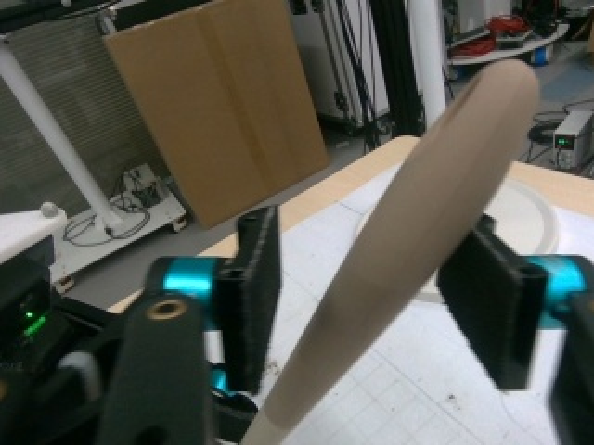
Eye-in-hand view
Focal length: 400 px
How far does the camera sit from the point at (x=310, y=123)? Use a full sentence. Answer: Looking through the camera, the point at (x=310, y=123) is about 198 cm away.
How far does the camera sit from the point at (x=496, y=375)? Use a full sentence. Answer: Looking through the camera, the point at (x=496, y=375) is about 9 cm away.
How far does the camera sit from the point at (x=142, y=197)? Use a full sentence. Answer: Looking through the camera, the point at (x=142, y=197) is about 218 cm away.
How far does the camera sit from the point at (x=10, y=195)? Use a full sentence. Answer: Looking through the camera, the point at (x=10, y=195) is about 217 cm away.
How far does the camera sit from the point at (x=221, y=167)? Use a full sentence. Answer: Looking through the camera, the point at (x=221, y=167) is about 184 cm away.
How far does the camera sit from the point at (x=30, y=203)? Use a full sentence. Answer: Looking through the camera, the point at (x=30, y=203) is about 223 cm away.
